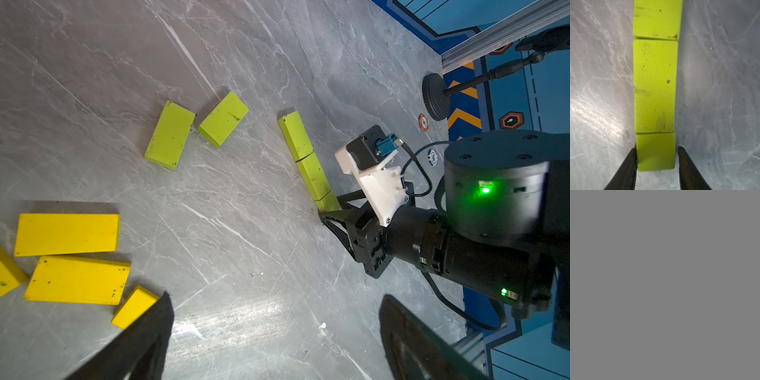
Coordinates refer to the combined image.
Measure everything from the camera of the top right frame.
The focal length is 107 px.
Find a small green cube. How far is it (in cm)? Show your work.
Location: (655, 153)
Endpoints: (636, 152), (675, 151)
Apparent size = sqrt((675 - 636)^2 + (152 - 151)^2) = 39 px
True size: about 3.0 cm
Distance = focal length * true size / apparent size = 107 * 3.0 / 39 = 8.2 cm
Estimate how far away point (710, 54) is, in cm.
8.7
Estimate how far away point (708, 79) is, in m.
0.090
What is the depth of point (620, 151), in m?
0.097
